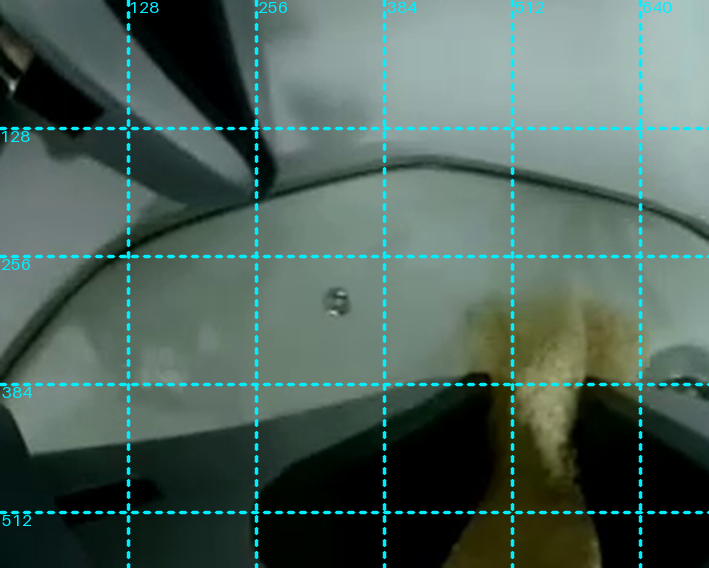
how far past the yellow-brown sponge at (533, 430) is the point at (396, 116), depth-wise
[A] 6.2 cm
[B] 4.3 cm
[A] 6.2 cm
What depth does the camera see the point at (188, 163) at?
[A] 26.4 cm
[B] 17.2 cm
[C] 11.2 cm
[C] 11.2 cm
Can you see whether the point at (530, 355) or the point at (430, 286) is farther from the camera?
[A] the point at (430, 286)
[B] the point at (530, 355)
[A] the point at (430, 286)
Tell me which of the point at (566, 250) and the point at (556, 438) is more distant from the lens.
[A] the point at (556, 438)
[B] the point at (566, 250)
[B] the point at (566, 250)
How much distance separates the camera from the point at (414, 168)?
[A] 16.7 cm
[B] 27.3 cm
[A] 16.7 cm
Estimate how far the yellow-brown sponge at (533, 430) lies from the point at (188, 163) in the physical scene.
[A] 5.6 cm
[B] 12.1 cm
[B] 12.1 cm
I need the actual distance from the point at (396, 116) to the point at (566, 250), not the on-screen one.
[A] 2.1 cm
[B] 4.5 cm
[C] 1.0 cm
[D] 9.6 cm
[D] 9.6 cm
